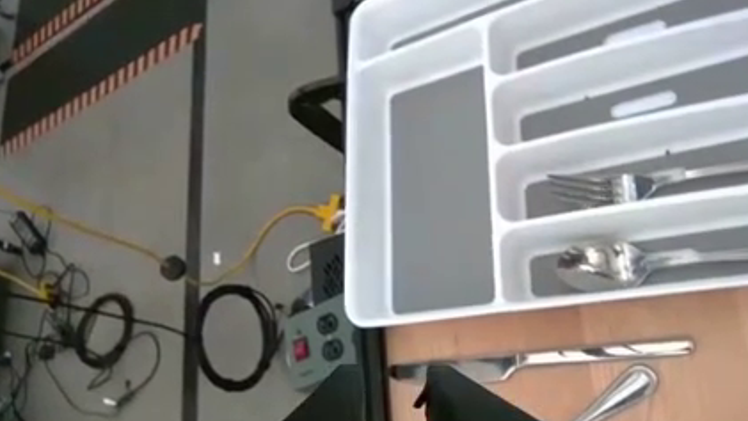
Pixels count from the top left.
1. Suppose the image is mirrored so that its left and right trade places. Is the spoon near (x=720, y=254) then on the right or left side?
Left
2. Which edge of the image, left or right, should be trimmed inward to remove the knife near (x=558, y=354) while keeping the spoon near (x=720, y=254)?
Left
